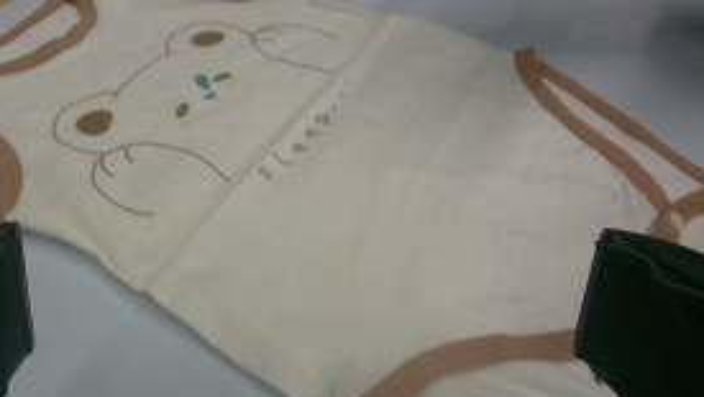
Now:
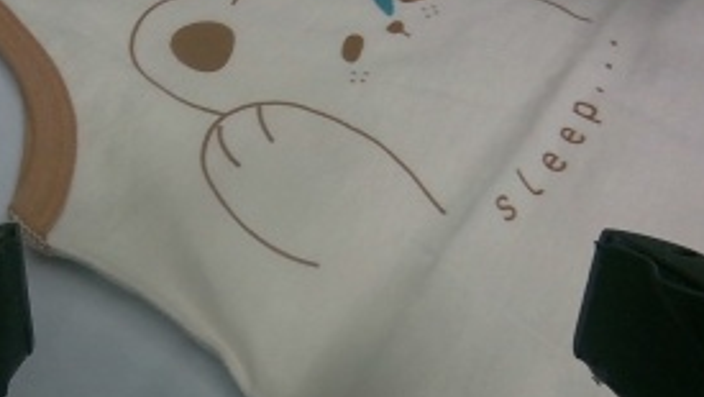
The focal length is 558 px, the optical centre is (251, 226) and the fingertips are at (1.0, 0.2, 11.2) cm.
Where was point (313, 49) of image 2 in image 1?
[158, 114]
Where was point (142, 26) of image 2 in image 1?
[59, 118]
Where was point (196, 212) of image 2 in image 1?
[87, 199]
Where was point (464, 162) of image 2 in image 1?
[243, 155]
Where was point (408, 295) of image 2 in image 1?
[202, 220]
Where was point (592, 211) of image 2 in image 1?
[317, 168]
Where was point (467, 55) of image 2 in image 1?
[252, 102]
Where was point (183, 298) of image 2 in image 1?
[79, 236]
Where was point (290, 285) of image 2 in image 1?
[137, 224]
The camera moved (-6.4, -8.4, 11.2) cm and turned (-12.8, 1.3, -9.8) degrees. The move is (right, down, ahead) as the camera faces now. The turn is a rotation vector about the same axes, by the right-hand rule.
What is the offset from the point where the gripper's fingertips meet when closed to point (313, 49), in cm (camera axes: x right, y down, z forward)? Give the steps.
In image 1: (158, 114)
Lens distortion: small
With the camera's turn undone = (158, 114) rotated by (12.8, -1.3, 9.8) degrees = (171, -41)
Parallax in x = 171 - 313 = -142 px
Pixels from centre = 171 - 251 = -80 px
Depth = (focal length * move right - pixels from centre * move ahead) / parallax = (558 * (-6.4) - (-80) * 11.2) / (-142) = (-3571.2 - (-896)) / (-142) = -2675.2 / (-142) = 18.8 cm
Right of the camera = (x - centre x) * depth / focal length = (313 - 251) * 18.8 / 558 = 2.1 cm
Down from the camera = (y - centre y) * depth / focal length = (49 - 226) * 18.8 / 558 = -6.0 cm
From the fingertips = (right, down, depth) - fingertips = (2.1, -6.0, 18.8) - (1.0, 0.2, 11.2) = (1.1, -6.2, 7.6) cm
Between the fingers? no
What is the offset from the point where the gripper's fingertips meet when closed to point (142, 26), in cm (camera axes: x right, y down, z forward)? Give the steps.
In image 1: (59, 118)
Lens distortion: small
With the camera's turn undone = (59, 118) rotated by (12.8, -1.3, 9.8) degrees = (63, -57)
Parallax in y = -57 - 26 = -83 px
Pixels from centre = -57 - 226 = -283 px
Depth = (focal length * move down - pixels from centre * move ahead) / parallax = (558 * (-8.4) - (-283) * 11.2) / (-83) = (-4687.2 - (-3169.6)) / (-83) = -1517.6 / (-83) = 18.3 cm
Right of the camera = (x - centre x) * depth / focal length = (142 - 251) * 18.3 / 558 = -3.6 cm
Down from the camera = (y - centre y) * depth / focal length = (26 - 226) * 18.3 / 558 = -6.6 cm
From the fingertips = (right, down, depth) - fingertips = (-3.6, -6.6, 18.3) - (1.0, 0.2, 11.2) = (-4.6, -6.8, 7.1) cm
Between the fingers? no
